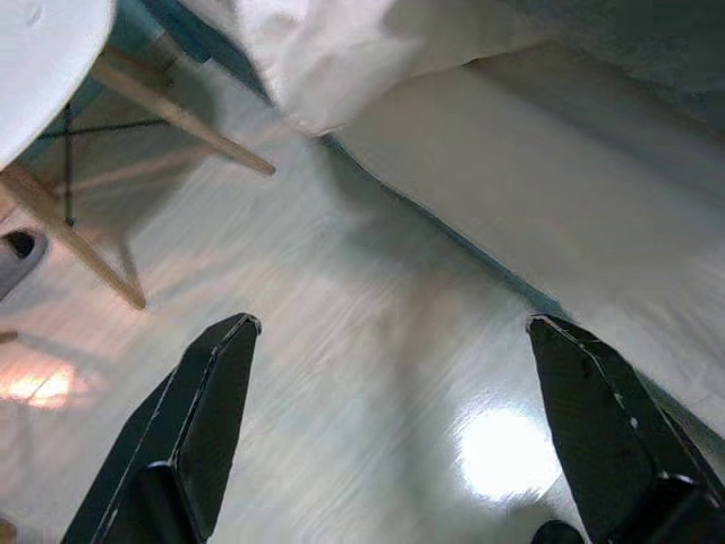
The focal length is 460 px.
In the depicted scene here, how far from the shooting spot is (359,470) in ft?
2.166

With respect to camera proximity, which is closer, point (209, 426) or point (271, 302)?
point (209, 426)

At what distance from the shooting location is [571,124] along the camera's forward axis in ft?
1.026

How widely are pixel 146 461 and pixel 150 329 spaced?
83.1cm

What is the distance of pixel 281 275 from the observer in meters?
0.792

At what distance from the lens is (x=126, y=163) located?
2.971 ft

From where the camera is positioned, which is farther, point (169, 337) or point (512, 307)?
point (169, 337)

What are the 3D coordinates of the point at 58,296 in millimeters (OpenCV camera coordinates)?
(-593, 49, 875)

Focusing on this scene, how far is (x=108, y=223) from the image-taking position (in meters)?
0.882

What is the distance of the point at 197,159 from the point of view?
2.873 feet

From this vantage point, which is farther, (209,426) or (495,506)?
(495,506)

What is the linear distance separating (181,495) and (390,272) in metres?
0.691

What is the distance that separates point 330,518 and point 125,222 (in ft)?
2.108

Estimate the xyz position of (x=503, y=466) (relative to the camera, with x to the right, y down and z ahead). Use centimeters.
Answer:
(18.2, 26.3, 61.8)

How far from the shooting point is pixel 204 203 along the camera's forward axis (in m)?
0.851

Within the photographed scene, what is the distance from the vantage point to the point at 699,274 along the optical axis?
0.297 m

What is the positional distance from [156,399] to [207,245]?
805 mm

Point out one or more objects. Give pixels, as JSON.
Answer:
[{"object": "white chair", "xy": [40, 58]}]
